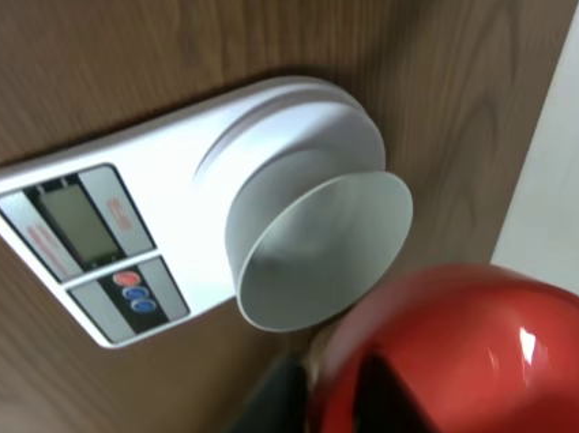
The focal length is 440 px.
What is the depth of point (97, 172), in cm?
21.3
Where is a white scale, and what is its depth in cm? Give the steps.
Location: (235, 200)
Endpoints: (45, 284), (383, 171)
Span in the image = √((383 - 45)² + (284 - 171)²) = 356 px
Real span ≈ 19.6 cm
Distance from the camera = focal length × real span / span in the image = 440 × 19.6 / 356 = 24.2 cm
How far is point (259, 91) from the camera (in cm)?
24.0
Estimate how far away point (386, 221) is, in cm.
29.1
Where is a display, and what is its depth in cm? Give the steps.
Location: (67, 206)
Endpoints: (61, 235), (95, 212)
Span in the image = √((95 - 61)² + (235 - 212)²) = 41 px
Real span ≈ 2.1 cm
Distance from the camera = focal length × real span / span in the image = 440 × 2.1 / 41 = 22.5 cm
